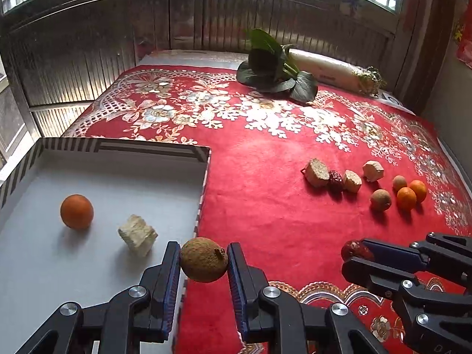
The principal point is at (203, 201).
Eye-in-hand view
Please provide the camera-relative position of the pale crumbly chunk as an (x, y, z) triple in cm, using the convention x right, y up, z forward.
[-4.8, -3.0, 16.5]
